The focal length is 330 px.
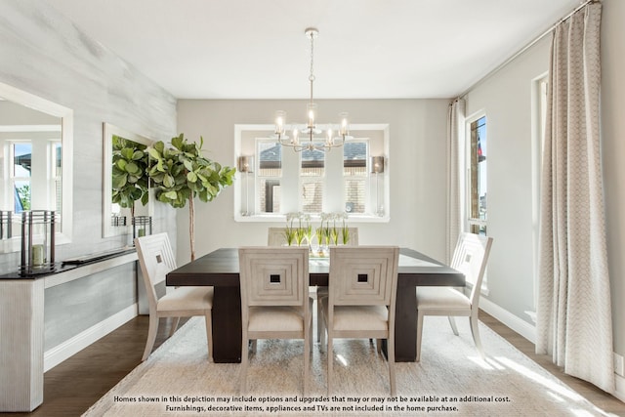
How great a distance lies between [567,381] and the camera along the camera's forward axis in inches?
89.7

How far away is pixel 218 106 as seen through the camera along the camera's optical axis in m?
4.65

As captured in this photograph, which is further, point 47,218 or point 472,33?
point 472,33

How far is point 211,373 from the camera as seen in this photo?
7.82 ft

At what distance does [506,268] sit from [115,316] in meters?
3.94

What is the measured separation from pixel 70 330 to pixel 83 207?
1.00 meters

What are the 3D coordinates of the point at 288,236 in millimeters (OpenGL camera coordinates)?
(-231, -273, -3225)

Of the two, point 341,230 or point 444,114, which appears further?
point 444,114

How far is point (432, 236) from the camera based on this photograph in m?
4.61

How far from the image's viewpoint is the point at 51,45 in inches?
97.7

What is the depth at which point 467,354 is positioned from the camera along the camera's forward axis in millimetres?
2658

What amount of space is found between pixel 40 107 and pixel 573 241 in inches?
152

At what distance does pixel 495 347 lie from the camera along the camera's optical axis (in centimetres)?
281

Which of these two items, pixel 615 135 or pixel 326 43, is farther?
pixel 326 43

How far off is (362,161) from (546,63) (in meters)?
2.52

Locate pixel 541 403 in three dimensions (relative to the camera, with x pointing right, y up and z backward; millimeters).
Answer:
(1386, -1182, -2023)

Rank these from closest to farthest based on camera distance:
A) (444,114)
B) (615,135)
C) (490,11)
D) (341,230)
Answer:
(615,135) → (490,11) → (341,230) → (444,114)

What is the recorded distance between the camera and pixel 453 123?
4.37m

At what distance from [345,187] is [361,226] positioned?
2.11 feet

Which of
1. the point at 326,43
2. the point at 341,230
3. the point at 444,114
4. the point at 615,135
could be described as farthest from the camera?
the point at 444,114

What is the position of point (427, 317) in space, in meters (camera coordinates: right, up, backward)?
(1.20, -1.15, -3.50)

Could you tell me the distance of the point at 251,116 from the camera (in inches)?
183

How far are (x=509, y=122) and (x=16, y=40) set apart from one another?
4077 millimetres
